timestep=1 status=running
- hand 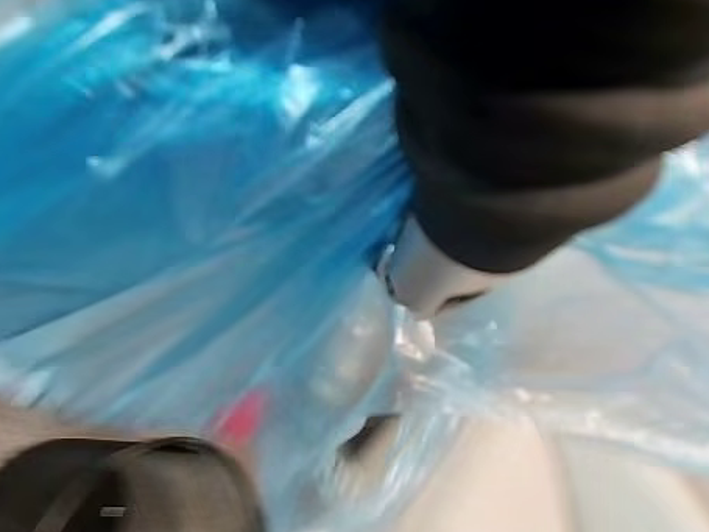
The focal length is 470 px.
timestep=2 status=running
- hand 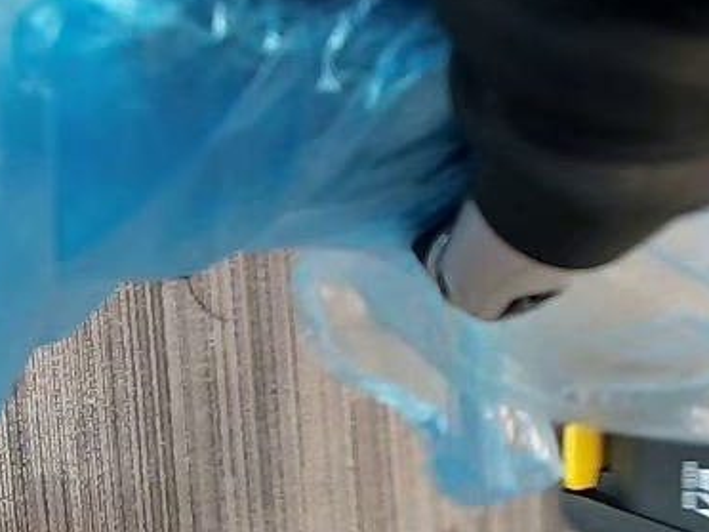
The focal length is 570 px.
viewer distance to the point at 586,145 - 5.9 cm
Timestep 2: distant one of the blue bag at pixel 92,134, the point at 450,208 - the point at 450,208
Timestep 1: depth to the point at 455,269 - 9.8 cm
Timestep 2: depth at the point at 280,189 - 9.0 cm
